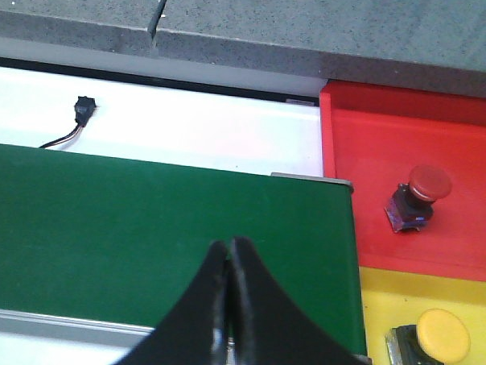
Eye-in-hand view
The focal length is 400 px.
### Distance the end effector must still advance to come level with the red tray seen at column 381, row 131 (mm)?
Around 399 millimetres to go.

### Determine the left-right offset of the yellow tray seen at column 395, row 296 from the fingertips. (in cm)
Around 15.7 centimetres to the right.

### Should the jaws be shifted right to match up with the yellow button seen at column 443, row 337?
Yes

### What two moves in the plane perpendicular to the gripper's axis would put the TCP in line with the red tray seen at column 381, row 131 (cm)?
To line the gripper up with the red tray seen at column 381, row 131 in its own frame, it should move 19.5 centimetres to the right and 7.2 centimetres down.

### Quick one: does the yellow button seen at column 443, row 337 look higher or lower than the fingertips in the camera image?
In the camera image, the yellow button seen at column 443, row 337 appears lower than the fingertips.

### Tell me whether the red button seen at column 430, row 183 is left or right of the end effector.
Going by the photo, right.

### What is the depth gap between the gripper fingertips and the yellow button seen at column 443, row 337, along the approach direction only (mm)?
Around 129 millimetres to go.

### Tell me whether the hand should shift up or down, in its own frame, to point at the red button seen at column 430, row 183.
In the gripper's own frame, pointing straight at the red button seen at column 430, row 183 requires the gripper to move down.

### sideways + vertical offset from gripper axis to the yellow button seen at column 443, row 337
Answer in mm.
Move 153 millimetres to the right and 148 millimetres down.

